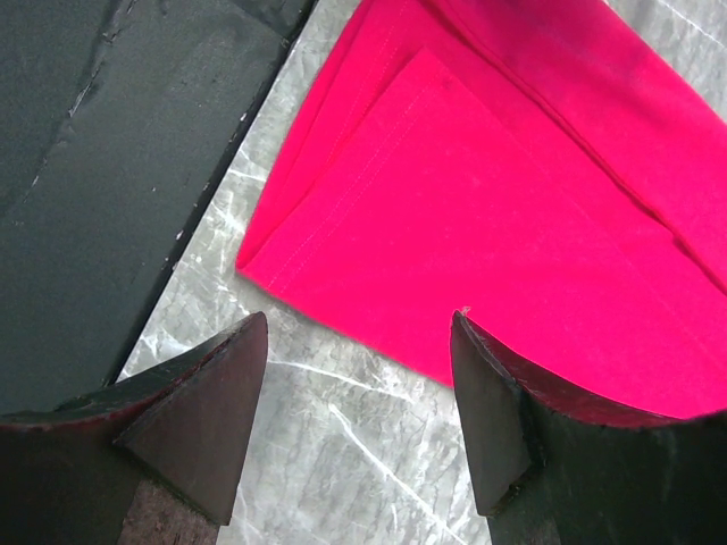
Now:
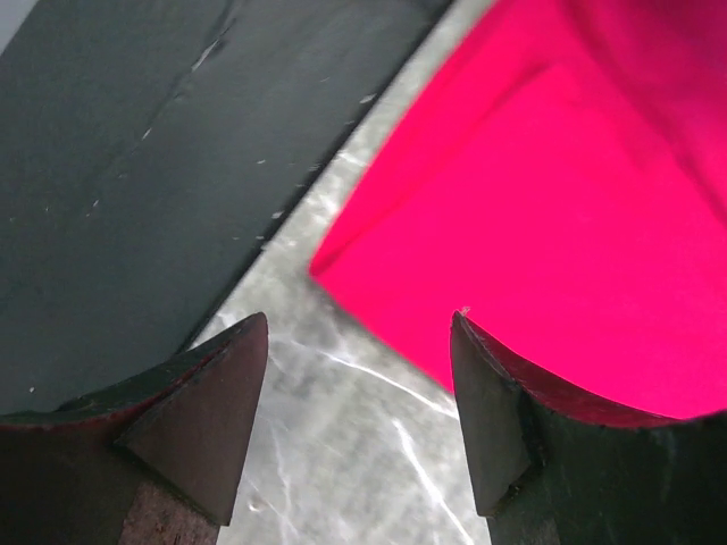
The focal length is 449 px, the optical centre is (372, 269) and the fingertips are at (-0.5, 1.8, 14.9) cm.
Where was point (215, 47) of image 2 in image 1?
[88, 90]
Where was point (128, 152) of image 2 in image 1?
[21, 201]
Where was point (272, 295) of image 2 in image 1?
[188, 311]
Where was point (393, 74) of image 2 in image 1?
[266, 90]
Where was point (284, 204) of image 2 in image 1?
[184, 224]
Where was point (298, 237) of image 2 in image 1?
[204, 253]
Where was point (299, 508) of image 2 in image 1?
[256, 508]
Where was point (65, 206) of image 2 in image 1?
out of view
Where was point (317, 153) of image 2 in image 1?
[207, 173]
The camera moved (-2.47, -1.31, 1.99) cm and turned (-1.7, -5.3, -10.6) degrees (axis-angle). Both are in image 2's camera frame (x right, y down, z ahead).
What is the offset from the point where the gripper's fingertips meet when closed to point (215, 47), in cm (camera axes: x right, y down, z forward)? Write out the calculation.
Match in image 1: (88, 90)
Lens distortion: small
Corrected for the turn = (88, 90) rotated by (1.7, 5.3, 10.6) degrees = (176, 40)
Shift in x = 176 − 215 = -39 px
Pixels from centre = 176 − 372 = -196 px
Depth = (focal length × move right − pixels from centre × move ahead) ÷ shift = (449 × (-2.47) − (-196) × 1.99) ÷ (-39) = (-1109.03 − (-390.04)) ÷ (-39) = -718.99 ÷ (-39) = 18.4 cm
Right of the camera ≈ -6.6 cm
Down from the camera ≈ -9.2 cm
Offset = (right, down, depth) − fingertips = (-6.6, -9.2, 18.4) − (-0.5, 1.8, 14.9) = (-6.1, -11.0, 3.5) cm
Is that point where the fingertips would close? no
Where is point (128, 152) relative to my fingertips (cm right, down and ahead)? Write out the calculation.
Match in image 1: (21, 201)
Lens distortion: small, but the point shifts too little to triangulate reliably
Depth ≈ 17.9 cm
Right of the camera = (x − centre x) × depth ÷ focal length = (128 − 372) × 17.9 ÷ 449 = -9.7 cm
Down from the camera = (y − centre y) × depth ÷ focal length = (152 − 269) × 17.9 ÷ 449 = -4.7 cm
Offset = (right, down, depth) − fingertips = (-9.7, -4.7, 17.9) − (-0.5, 1.8, 14.9) = (-9.2, -6.5, 3.0) cm
Is that point where the fingertips would close? no
